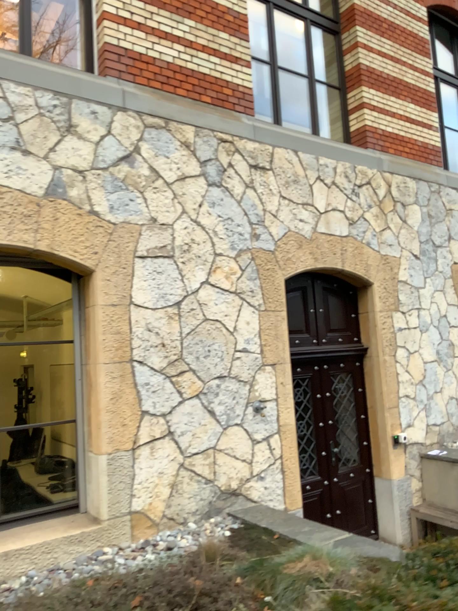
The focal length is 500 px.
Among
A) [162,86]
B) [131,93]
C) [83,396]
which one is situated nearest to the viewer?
[83,396]

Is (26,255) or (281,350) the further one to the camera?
(281,350)

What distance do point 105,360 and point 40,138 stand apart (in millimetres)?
1695

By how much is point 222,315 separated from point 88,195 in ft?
4.90

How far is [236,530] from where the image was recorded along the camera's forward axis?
3748mm

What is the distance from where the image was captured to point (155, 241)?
413 centimetres

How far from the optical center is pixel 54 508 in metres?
3.72

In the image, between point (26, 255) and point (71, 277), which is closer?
point (26, 255)

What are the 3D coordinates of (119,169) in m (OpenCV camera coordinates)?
(-0.87, -1.03, 4.01)

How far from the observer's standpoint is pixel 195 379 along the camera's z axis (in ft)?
13.8

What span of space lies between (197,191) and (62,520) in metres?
2.82

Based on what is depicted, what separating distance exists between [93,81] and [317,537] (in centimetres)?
382

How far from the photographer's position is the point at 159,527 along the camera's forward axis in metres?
3.81

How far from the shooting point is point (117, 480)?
3.68m

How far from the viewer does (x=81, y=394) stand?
3.85 metres

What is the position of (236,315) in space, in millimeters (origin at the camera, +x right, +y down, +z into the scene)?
(73, 145, 4508)

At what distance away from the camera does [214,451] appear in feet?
13.8

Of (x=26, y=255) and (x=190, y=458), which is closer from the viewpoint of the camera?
(x=26, y=255)

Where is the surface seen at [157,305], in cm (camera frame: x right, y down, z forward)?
(-57, 5, 408)

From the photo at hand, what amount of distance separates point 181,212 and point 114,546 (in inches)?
103

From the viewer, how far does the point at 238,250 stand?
462 cm

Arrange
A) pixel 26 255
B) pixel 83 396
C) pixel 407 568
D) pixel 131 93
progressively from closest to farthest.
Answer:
pixel 407 568
pixel 26 255
pixel 83 396
pixel 131 93

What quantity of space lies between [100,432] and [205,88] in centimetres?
324
